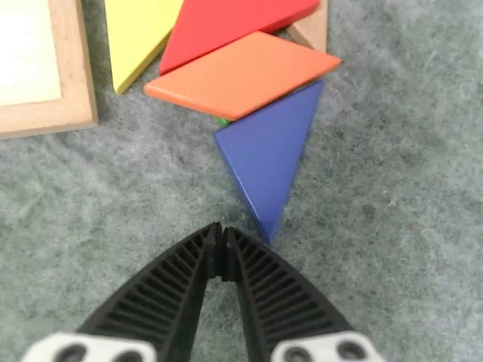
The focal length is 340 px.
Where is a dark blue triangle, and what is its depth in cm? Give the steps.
Position in the image: (268, 158)
Edge pixels: (214, 136), (298, 162)
Apparent span = √((298 − 214)² + (162 − 136)²) = 88 px
Physical span ≈ 3.3 cm
Depth = focal length × physical span / apparent span = 340 × 3.3 / 88 = 12.8 cm
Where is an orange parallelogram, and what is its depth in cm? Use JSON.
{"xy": [241, 75], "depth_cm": 12.5}
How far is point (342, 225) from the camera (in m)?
0.142
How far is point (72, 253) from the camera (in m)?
0.129
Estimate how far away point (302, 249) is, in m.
0.139
